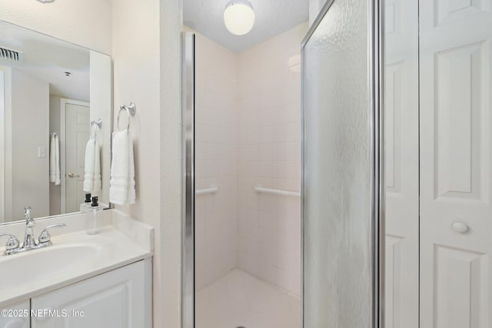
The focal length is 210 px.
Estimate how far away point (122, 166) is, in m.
1.03
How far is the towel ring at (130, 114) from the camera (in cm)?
110.2
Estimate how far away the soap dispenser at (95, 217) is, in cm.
121.6
